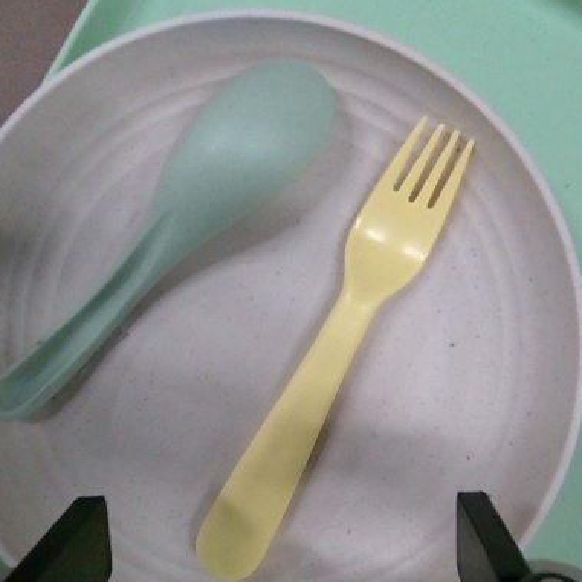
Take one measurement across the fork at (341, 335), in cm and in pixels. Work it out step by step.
Real span ≈ 15.9 cm
Edges: (219, 580), (439, 143)
Span in pixels = √((439 − 219)² + (580 − 143)²) = 489 px
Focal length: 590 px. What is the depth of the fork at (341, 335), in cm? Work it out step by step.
Depth = focal length × real span / span in pixels = 590 × 15.9 / 489 = 19.2 cm
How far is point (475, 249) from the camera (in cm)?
19.2
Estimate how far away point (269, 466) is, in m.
0.193
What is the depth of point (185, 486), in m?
0.203
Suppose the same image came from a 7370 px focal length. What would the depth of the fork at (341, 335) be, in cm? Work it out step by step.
Depth = focal length × real span / span in pixels = 7370 × 15.9 / 489 = 239.6 cm
